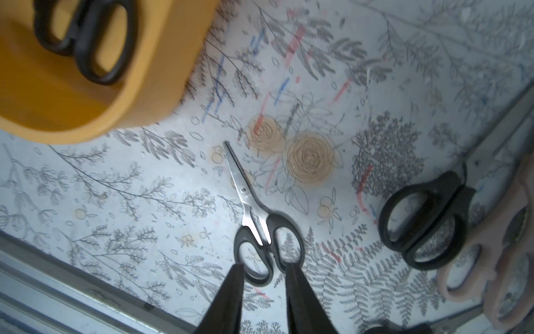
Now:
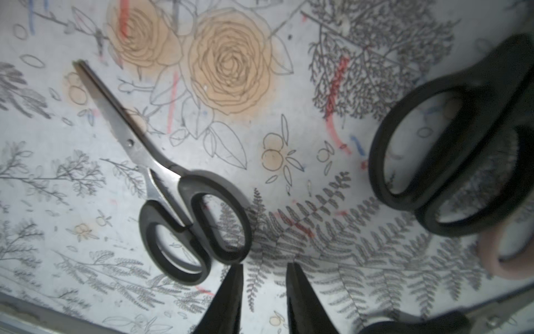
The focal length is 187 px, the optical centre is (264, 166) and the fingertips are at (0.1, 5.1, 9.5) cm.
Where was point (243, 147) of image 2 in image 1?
[308, 202]
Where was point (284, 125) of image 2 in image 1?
[334, 193]
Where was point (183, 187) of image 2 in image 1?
[270, 221]
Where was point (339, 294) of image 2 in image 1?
[352, 304]
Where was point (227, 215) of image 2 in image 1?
[289, 241]
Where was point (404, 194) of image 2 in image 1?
[397, 242]
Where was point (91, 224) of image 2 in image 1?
[195, 236]
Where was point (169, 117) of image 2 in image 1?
[269, 178]
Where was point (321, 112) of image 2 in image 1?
[355, 189]
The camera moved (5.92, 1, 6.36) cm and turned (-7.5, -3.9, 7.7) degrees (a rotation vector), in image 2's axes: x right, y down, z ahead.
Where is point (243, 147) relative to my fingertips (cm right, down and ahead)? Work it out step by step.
Same point in image 1: (308, 202)
Lens distortion: small
With the camera's turn undone = (308, 202) rotated by (7.5, 3.9, -7.7) degrees = (324, 171)
Shift in x = 324 - 243 = 81 px
Pixels from centre = 324 - 264 = 60 px
Depth = (focal length × move right - pixels from centre × move ahead) / shift = (187 × 5.92 - 60 × 6.36) / 81 = (1107.04 - 381.6) / 81 = 725.44 / 81 = 9.0 cm
Right of the camera = (x - centre x) × depth / focal length = (243 - 264) × 9.0 / 187 = -1.0 cm
Down from the camera = (y - centre y) × depth / focal length = (147 - 166) × 9.0 / 187 = -0.9 cm
From the fingertips = (right, down, depth) - fingertips = (-1.0, -0.9, 9.0) - (0.1, 5.1, 9.5) = (-1.1, -6.0, -0.5) cm
Is that point where the fingertips would close? no
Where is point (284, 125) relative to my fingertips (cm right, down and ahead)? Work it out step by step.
Same point in image 1: (334, 193)
Lens distortion: small
With the camera's turn undone = (334, 193) rotated by (7.5, 3.9, -7.7) degrees = (350, 158)
Shift in x = 350 - 284 = 66 px
Pixels from centre = 350 - 264 = 86 px
Depth = (focal length × move right - pixels from centre × move ahead) / shift = (187 × 5.92 - 86 × 6.36) / 66 = (1107.04 - 546.96) / 66 = 560.08 / 66 = 8.5 cm
Right of the camera = (x - centre x) × depth / focal length = (284 - 264) × 8.5 / 187 = 0.9 cm
Down from the camera = (y - centre y) × depth / focal length = (125 - 166) × 8.5 / 187 = -1.9 cm
From the fingertips = (right, down, depth) - fingertips = (0.9, -1.9, 8.5) - (0.1, 5.1, 9.5) = (0.8, -7.0, -1.0) cm
Is that point where the fingertips would close? no
